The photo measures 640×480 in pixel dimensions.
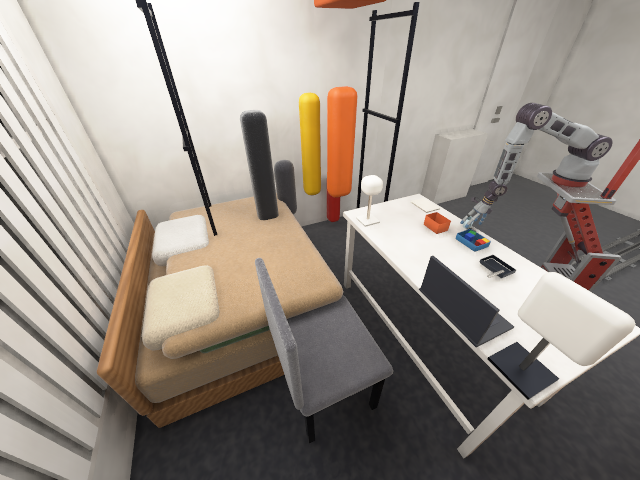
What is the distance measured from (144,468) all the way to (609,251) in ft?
13.925

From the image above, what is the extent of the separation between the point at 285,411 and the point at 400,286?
4.447ft

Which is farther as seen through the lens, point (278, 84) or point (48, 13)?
point (278, 84)

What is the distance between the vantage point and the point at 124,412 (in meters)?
1.422

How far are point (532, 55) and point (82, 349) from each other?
191.07 inches

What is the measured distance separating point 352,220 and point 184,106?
62.34 inches

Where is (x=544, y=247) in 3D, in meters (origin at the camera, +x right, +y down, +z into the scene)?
(2.367, 0.079, 2.749)

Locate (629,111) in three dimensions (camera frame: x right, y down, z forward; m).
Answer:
(3.548, -1.473, 2.989)

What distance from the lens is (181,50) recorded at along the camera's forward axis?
72.73 inches

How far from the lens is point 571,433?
1.443m

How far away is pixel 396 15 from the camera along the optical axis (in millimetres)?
1788

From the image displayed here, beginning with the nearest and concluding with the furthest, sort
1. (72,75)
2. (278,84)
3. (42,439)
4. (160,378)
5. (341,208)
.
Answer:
(42,439) → (160,378) → (72,75) → (278,84) → (341,208)

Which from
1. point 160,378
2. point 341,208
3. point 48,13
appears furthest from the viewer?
point 341,208

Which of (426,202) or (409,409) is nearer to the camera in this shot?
(409,409)

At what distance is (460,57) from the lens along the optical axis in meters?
2.749

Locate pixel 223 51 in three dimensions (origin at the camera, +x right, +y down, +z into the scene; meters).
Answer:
(-0.719, -1.405, 1.943)

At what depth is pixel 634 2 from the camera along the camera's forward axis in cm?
276.8

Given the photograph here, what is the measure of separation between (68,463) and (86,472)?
11.8 cm

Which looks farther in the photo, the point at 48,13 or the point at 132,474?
the point at 48,13

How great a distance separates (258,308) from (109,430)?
89.0 centimetres

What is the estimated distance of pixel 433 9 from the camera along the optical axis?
2377 mm

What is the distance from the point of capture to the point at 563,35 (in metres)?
3.136

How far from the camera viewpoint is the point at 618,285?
230.9cm
